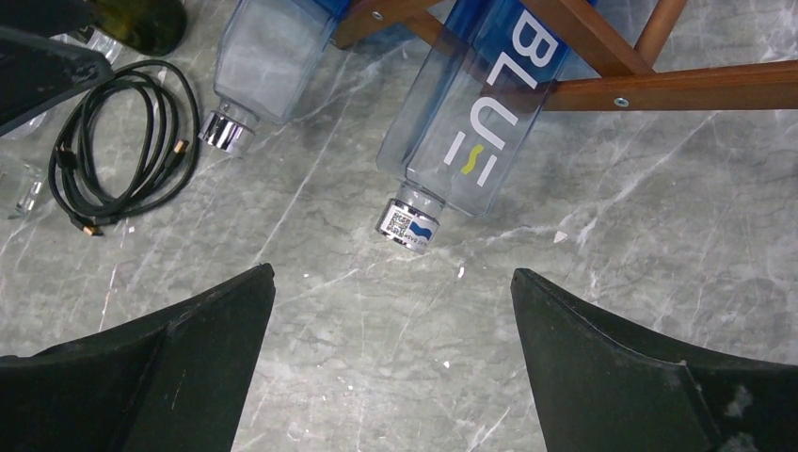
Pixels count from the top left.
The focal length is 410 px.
Input: how far left-right is the silver cap near (225, 134) relative to the hand
Output: left: 12.1 centimeters
Input: gripper to the wine bottle near (142, 23): go left or go right?
Output: left
Input: Tell me how far into the scene the silver cap near (225, 134) sits, measured from the camera.
Output: 28.4 centimeters
Input: From the fingertips, how far forward (along the gripper axis) is the wine bottle near (142, 23)?
Output: 30.9 centimeters
